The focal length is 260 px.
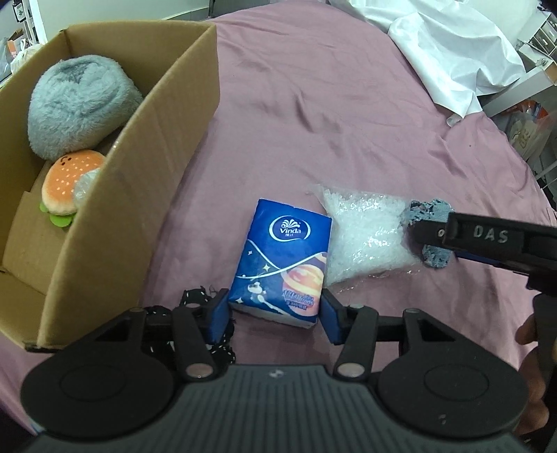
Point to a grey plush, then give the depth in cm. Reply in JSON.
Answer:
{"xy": [80, 104], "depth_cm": 11.6}

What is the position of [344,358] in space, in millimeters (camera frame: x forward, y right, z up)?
(65, 19, -35)

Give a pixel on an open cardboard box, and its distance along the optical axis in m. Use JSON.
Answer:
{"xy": [146, 167], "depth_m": 0.110}

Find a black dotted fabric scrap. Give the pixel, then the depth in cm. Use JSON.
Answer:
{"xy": [198, 296], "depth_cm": 15.1}

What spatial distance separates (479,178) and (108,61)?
41.9 cm

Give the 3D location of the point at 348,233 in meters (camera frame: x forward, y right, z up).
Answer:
(0.169, 0.049, -0.001)

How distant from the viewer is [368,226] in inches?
6.74

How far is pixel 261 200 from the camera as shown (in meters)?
0.161

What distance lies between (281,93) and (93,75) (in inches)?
6.68

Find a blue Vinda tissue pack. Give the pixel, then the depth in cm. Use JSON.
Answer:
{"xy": [282, 264], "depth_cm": 13.8}

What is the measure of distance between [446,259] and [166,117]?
0.223 metres

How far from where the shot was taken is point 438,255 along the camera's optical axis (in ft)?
0.586

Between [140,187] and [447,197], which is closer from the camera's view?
[140,187]

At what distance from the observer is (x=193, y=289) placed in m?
0.154

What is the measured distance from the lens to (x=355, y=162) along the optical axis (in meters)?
0.210

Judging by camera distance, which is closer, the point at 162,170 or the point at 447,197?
the point at 162,170

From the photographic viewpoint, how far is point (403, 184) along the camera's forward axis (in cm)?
21.1

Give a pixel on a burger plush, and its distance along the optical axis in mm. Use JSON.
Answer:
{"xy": [66, 184], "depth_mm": 131}

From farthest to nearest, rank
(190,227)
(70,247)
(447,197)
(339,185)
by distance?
(447,197)
(339,185)
(190,227)
(70,247)

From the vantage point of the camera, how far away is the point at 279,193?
0.190 metres

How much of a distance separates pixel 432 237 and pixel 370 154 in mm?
102

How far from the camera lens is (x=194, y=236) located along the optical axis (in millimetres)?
170
